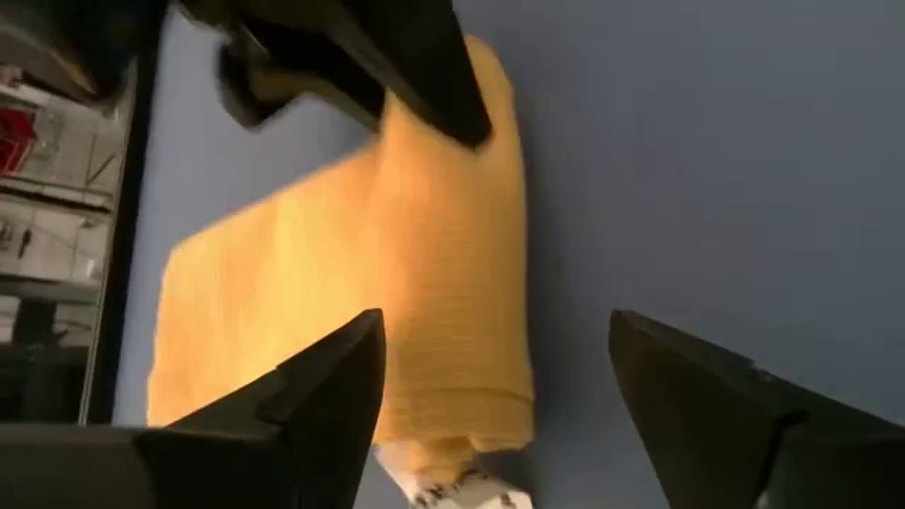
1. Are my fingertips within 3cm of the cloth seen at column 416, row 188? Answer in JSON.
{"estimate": false}
